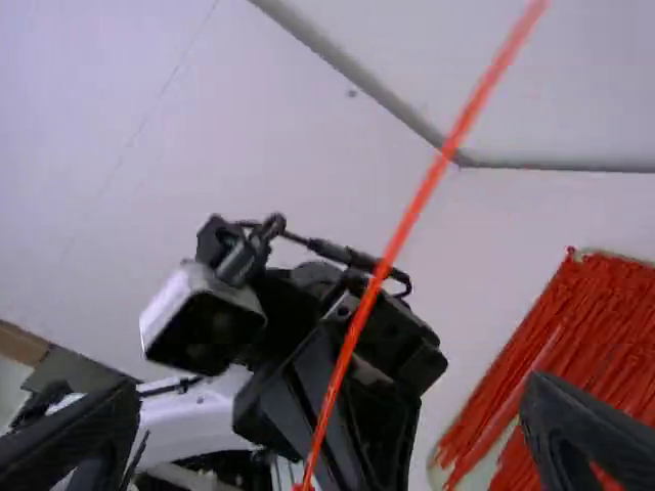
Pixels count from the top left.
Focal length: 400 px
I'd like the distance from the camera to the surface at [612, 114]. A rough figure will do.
Looks like 487mm.

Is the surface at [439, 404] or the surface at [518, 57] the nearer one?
The surface at [518, 57] is the nearer one.

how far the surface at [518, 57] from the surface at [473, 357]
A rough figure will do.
~412mm

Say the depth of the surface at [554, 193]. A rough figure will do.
Approximately 627mm.

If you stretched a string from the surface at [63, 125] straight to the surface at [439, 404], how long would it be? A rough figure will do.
Somewhere around 812mm.

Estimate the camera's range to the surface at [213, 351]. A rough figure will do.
It's 179mm away.

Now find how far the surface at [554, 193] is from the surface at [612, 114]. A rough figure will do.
160mm or so.

